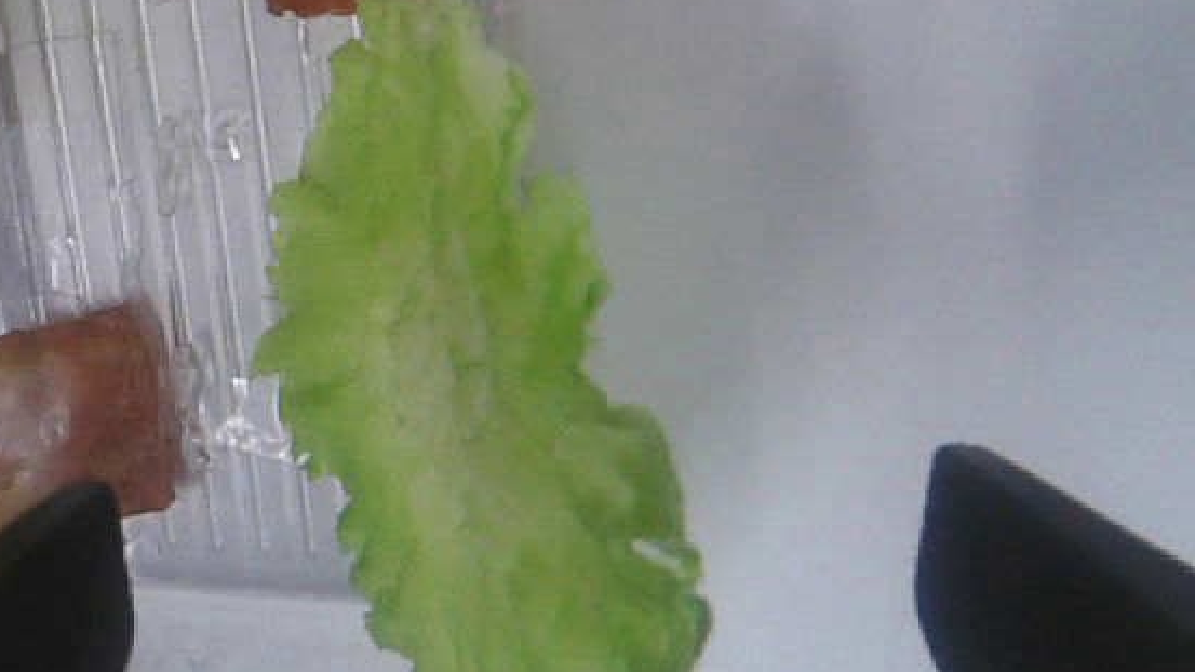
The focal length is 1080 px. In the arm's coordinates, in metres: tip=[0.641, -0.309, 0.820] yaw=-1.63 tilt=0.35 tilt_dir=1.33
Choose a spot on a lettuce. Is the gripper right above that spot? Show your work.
Lettuce: pixel (515, 528)
Going straight down, the gripper lands at: (535, 489)
Error right in the picture ≈ -0.004 m
Error up in the picture ≈ -0.008 m
Picture right, in the arm's axes = (cos(yaw), sin(yaw)) = (cos(-1.63), sin(-1.63)) = (-0.059, -0.998)
Picture up, in the arm's axes = (-sin(yaw), cos(yaw)) = (0.998, -0.059)
Move = error right × picture right + error up × picture up = -0.004 × (-0.059, -0.998) + (-0.008) × (0.998, -0.059) = (-0.008, 0.004) m
New position = tip + move = (0.641, -0.309) + (-0.008, 0.004) = (0.633, -0.305) m
Distance to move = √((-0.008)² + 0.004²) = 0.009 m
Lined up (within 0.02 m)? 0.009 < 0.02, so yes
